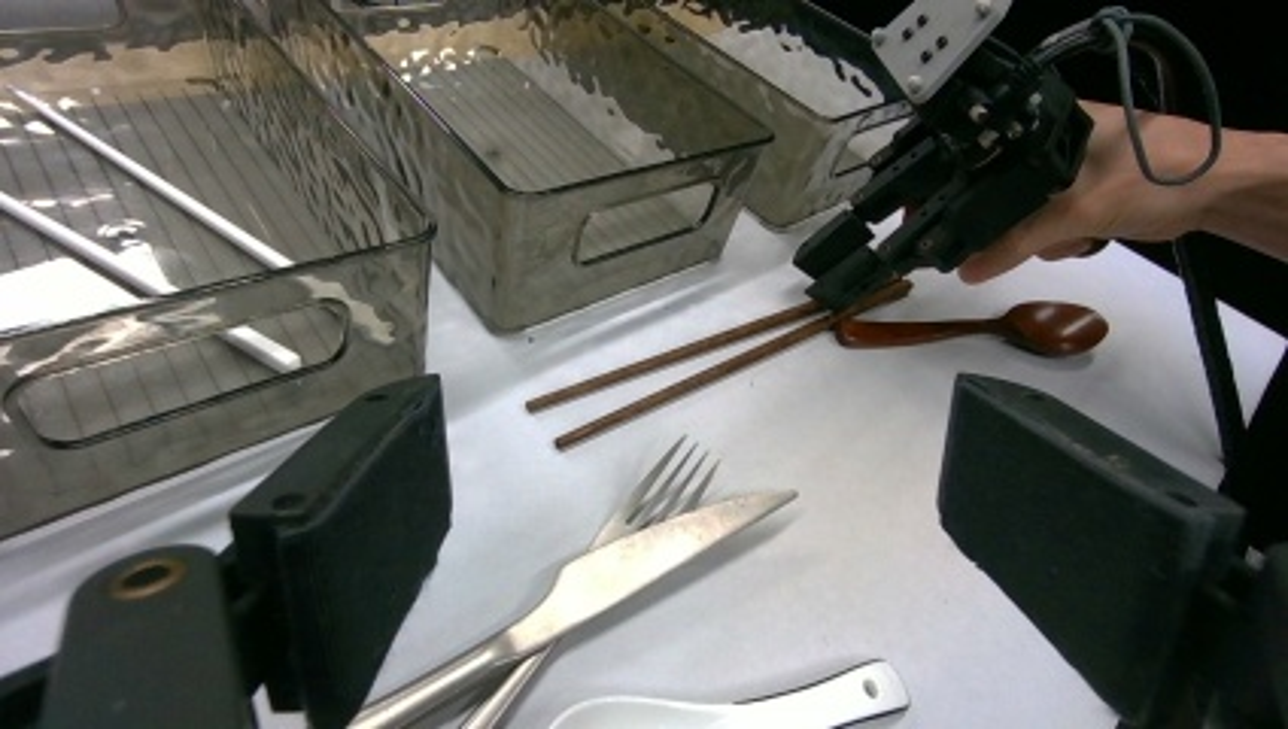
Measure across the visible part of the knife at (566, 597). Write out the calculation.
Real span ≈ 1.5 cm
Edge pixels: (557, 581), (581, 623)
Apparent span = √((581 − 557)² + (623 − 581)²) = 48 px
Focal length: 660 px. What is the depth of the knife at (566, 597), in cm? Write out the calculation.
Depth = focal length × real span / apparent span = 660 × 1.5 / 48 = 20.6 cm
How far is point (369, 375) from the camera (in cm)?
24.2
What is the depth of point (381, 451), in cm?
7.7
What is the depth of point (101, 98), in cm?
33.5
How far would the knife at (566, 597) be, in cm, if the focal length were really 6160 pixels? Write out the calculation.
Depth = focal length × real span / apparent span = 6160 × 1.5 / 48 = 192.5 cm
